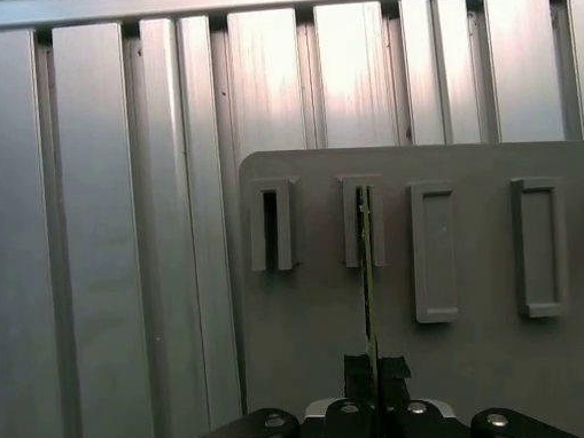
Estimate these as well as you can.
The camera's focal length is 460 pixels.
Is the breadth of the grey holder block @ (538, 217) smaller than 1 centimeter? Nope
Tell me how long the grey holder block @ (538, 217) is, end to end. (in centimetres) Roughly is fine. 6
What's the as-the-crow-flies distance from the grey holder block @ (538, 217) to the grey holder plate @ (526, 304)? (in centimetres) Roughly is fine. 4
